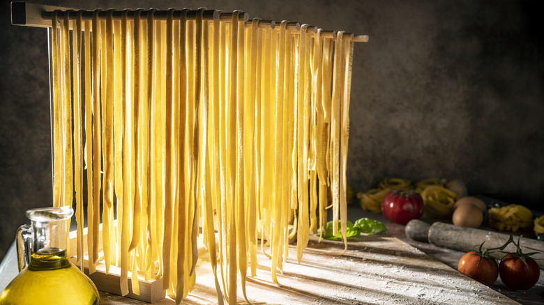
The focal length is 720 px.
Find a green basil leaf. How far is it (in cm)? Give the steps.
Location: (338, 236)
Edges: (316, 233), (358, 230)
Apparent size = √((358 − 316)² + (233 − 230)²) = 42 px
True size ≈ 6.1 cm
Distance = focal length × true size ÷ apparent size = 720 × 6.1 ÷ 42 = 104.6 cm
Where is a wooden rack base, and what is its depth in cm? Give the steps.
Location: (114, 276)
Edges: (70, 251), (160, 299)
Apparent size = √((160 − 70)² + (299 − 251)²) = 102 px
True size ≈ 11.6 cm
Distance = focal length × true size ÷ apparent size = 720 × 11.6 ÷ 102 = 81.9 cm
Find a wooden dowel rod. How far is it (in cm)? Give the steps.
Location: (132, 14)
Edges: (41, 14), (218, 14)
Apparent size = 218 − 41 = 177 px
True size ≈ 18.8 cm
Distance = focal length × true size ÷ apparent size = 720 × 18.8 ÷ 177 = 76.5 cm
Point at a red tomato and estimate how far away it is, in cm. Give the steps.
Location: (402, 206)
Edges: (381, 207), (422, 205)
Apparent size = √((422 − 381)² + (207 − 205)²) = 41 px
True size ≈ 7.2 cm
Distance = focal length × true size ÷ apparent size = 720 × 7.2 ÷ 41 = 126.4 cm
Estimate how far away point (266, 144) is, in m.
0.819
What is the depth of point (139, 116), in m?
0.786
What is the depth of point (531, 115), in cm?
154.5
